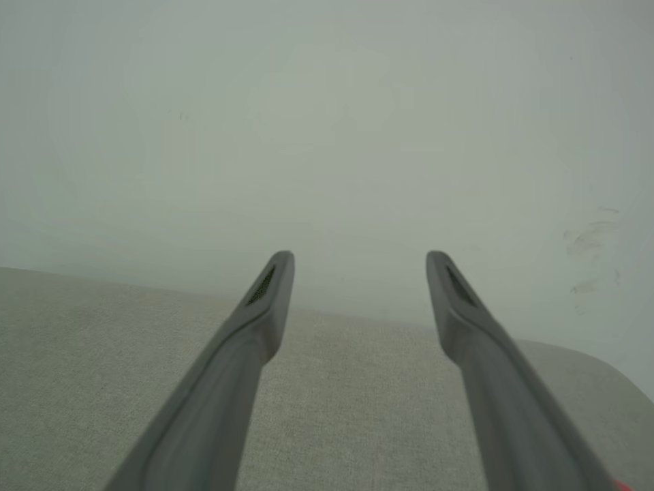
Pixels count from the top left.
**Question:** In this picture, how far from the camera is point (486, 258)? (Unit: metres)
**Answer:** Roughly 0.582 metres.

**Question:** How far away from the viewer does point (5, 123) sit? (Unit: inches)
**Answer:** It's 28.8 inches away.

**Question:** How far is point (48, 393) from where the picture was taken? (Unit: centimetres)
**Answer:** I'd estimate 31.0 centimetres.

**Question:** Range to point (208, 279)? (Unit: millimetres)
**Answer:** It's about 732 millimetres away.

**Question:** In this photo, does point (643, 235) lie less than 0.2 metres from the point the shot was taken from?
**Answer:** no

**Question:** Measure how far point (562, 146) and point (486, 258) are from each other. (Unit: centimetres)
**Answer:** Looks like 22.0 centimetres.

